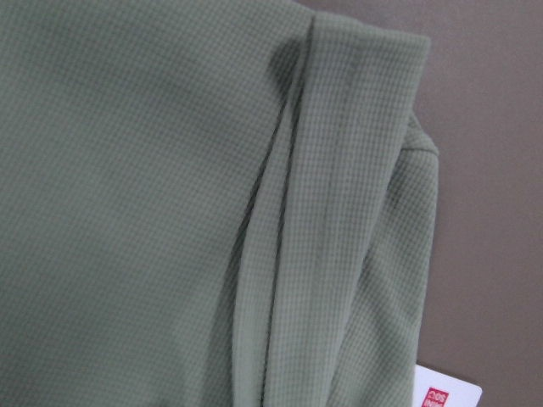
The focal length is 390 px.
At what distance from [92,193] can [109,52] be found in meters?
0.049

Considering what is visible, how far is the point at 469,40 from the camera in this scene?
16.7 centimetres

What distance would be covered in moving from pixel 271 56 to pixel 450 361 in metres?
0.150

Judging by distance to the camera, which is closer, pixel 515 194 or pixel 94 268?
pixel 94 268

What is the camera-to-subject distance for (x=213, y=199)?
145mm

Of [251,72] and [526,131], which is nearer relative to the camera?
[251,72]

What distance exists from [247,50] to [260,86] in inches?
0.54

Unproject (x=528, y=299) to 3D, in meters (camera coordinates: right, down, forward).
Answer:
(0.117, 0.045, 0.179)

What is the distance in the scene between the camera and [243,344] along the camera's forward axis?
0.487 ft

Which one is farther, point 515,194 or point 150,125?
point 515,194

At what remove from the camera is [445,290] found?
0.171 metres

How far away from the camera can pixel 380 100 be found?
0.470 feet

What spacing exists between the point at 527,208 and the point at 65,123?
0.193 m

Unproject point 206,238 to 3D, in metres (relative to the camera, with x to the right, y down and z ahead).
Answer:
(-0.025, 0.014, 0.146)

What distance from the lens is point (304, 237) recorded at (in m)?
0.149

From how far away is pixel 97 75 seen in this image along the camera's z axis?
13.4 cm

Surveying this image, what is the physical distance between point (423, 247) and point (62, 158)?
0.141 m

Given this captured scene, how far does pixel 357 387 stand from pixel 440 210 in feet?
0.270

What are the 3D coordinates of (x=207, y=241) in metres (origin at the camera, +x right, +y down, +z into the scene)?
(-0.024, 0.015, 0.146)

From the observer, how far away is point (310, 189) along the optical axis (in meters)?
0.147

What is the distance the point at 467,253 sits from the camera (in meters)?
0.172
